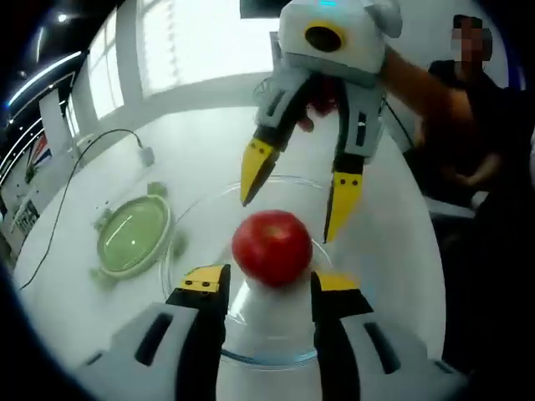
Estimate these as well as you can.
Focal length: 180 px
The physical width of the round red tomato comes out to 6.4 cm.
In camera coordinates, the green round lid has a depth of 18.9 cm.
Going straight from the white tabletop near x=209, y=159 to the green round lid near x=130, y=238 covers 22.9 cm.
